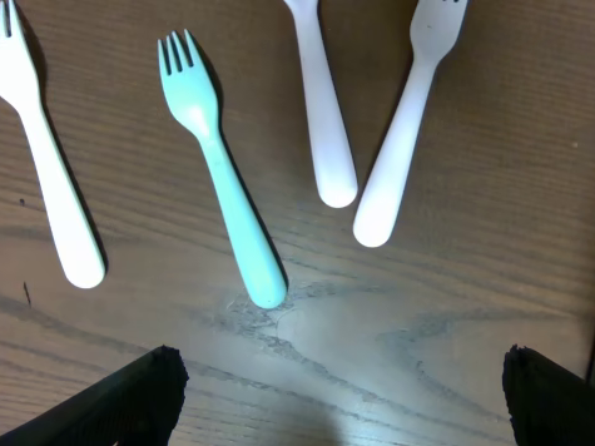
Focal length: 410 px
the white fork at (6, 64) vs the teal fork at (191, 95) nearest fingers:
The teal fork
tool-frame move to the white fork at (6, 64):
Left 175 millimeters / up 55 millimeters / forward 156 millimeters
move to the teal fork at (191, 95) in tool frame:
Left 78 millimeters / up 40 millimeters / forward 150 millimeters
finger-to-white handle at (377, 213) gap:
140 millimeters
